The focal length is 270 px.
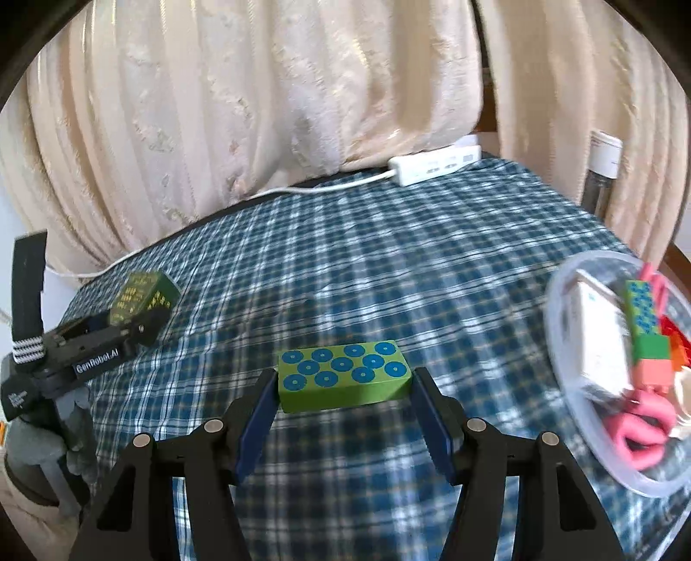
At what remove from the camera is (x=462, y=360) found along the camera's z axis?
0.17 m

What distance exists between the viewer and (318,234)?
0.33 m

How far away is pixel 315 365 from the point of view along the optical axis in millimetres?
117

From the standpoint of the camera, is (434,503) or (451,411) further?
(434,503)

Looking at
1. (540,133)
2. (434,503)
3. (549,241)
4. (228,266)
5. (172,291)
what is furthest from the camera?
(540,133)

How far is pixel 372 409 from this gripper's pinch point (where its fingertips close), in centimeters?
4.8

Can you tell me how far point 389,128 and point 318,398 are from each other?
0.47 m

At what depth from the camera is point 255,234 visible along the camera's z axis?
0.37 meters

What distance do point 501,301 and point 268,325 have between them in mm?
201

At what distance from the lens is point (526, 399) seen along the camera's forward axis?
0.14 metres

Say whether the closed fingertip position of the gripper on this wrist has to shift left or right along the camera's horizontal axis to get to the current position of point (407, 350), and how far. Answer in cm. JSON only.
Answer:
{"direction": "right", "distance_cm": 4.3}

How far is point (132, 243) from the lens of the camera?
493 millimetres

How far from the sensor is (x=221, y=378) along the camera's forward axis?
0.20 m

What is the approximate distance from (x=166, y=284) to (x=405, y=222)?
0.888ft

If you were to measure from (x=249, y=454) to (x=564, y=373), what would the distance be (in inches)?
6.30

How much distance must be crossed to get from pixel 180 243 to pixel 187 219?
93 millimetres

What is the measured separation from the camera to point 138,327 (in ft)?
0.51

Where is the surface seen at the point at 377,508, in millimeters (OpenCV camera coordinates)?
(17, 115, 115)

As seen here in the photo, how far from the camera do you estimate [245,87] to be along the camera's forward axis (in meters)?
0.32

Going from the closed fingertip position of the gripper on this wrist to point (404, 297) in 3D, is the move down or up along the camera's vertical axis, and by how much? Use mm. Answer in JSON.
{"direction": "up", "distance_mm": 42}

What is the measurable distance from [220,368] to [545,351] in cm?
26.2

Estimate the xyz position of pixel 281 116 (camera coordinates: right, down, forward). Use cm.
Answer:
(-10.0, -28.7, 32.7)

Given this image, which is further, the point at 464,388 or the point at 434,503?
the point at 464,388

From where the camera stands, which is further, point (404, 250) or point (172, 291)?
point (404, 250)

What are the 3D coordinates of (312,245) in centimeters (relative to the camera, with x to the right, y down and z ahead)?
(-4.2, -7.0, 31.4)

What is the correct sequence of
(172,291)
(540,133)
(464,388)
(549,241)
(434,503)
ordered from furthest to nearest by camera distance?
(540,133) → (549,241) → (172,291) → (464,388) → (434,503)

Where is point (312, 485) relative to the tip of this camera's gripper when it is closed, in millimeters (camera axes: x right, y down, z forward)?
(-22, 73, 3)
